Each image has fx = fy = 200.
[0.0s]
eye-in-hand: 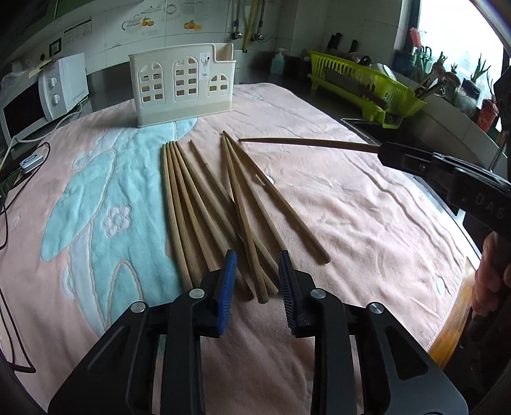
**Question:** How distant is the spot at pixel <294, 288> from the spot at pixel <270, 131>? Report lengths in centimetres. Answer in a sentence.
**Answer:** The segment joining the spot at pixel <270, 131> and the spot at pixel <294, 288> has a length of 28.2 centimetres.

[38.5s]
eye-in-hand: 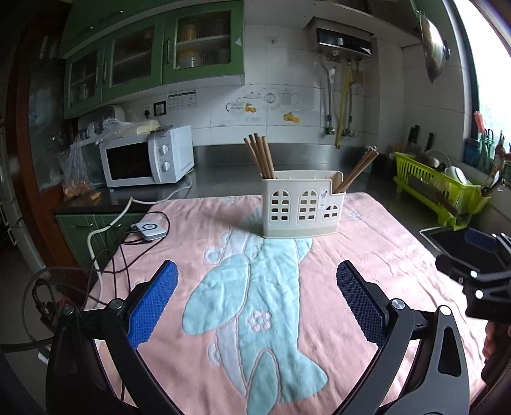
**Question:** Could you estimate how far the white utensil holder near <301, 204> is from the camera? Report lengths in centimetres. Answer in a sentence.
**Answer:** The range from the camera to the white utensil holder near <301, 204> is 42.0 centimetres.

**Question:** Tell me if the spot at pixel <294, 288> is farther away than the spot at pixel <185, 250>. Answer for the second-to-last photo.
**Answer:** no

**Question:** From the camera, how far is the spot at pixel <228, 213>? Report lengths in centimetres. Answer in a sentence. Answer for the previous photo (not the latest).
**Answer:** The distance between the lens and the spot at pixel <228, 213> is 18.8 centimetres.

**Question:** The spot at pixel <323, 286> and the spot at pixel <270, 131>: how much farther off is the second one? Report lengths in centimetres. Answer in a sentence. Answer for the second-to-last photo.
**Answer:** The range offset of the spot at pixel <270, 131> beyond the spot at pixel <323, 286> is 16.6 centimetres.

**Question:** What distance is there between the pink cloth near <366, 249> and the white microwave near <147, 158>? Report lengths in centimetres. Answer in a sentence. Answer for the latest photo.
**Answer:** The segment joining the pink cloth near <366, 249> and the white microwave near <147, 158> has a length of 89.4 centimetres.

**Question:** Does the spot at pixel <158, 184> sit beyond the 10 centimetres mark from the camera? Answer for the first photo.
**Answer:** yes

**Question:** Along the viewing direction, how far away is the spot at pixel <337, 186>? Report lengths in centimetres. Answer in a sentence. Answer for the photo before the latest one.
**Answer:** The camera's distance to the spot at pixel <337, 186> comes out to 23.7 centimetres.

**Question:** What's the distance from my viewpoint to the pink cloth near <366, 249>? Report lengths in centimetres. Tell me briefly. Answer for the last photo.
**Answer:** The pink cloth near <366, 249> sits 39.9 centimetres from the camera.

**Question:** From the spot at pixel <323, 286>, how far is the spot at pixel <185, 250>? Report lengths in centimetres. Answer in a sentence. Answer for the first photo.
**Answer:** Measured in 3D, the distance from the spot at pixel <323, 286> to the spot at pixel <185, 250> is 11.7 centimetres.

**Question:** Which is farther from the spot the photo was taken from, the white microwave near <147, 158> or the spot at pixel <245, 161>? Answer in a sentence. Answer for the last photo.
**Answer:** Out of the white microwave near <147, 158> and the spot at pixel <245, 161>, the one further from the camera is the spot at pixel <245, 161>.

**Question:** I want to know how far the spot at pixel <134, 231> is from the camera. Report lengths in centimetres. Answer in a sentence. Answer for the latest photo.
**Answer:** The estimated depth of the spot at pixel <134, 231> from the camera is 43.4 centimetres.

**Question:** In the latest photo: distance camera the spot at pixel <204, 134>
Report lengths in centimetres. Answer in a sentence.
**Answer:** From the lens, the spot at pixel <204, 134> is about 108.7 centimetres away.

